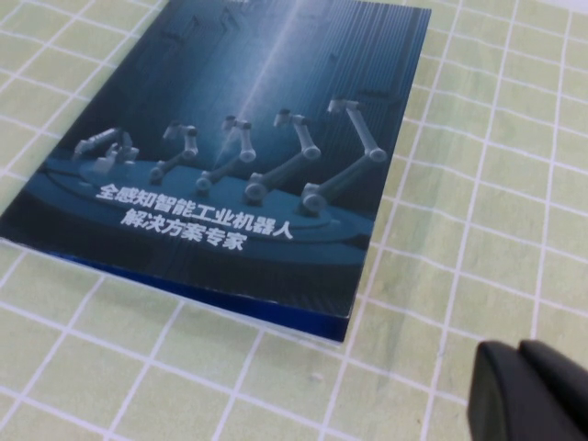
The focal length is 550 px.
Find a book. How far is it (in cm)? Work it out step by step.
Pixel: (217, 179)
Edge pixels: (93, 98), (386, 176)
Span in the image = √((386 − 93)² + (176 − 98)²) = 303 px
True span ≈ 20.7 cm
Depth = focal length × true span / span in the image = 550 × 20.7 / 303 = 37.6 cm
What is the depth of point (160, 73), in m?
0.40
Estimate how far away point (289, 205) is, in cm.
33.7
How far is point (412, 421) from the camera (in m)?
0.28
